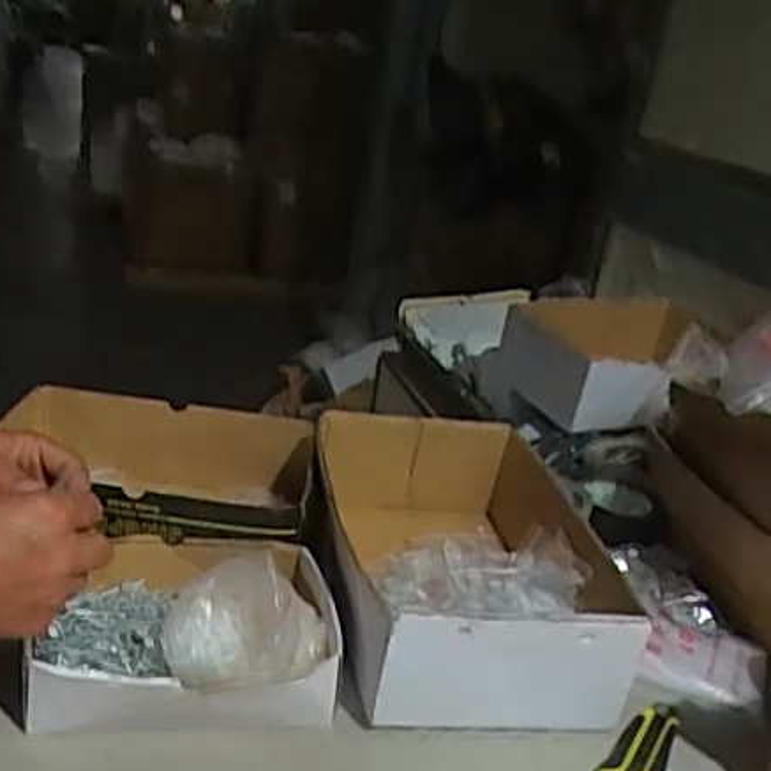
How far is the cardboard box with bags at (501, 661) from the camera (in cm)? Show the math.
Opposite edges: (340, 615), (646, 615)
True size ≈ 26.2 cm
Apparent size = 646 − 340 = 306 px
Focal length ≈ 980 px
Distance = focal length × true size / apparent size = 980 × 26.2 / 306 = 83.9 cm
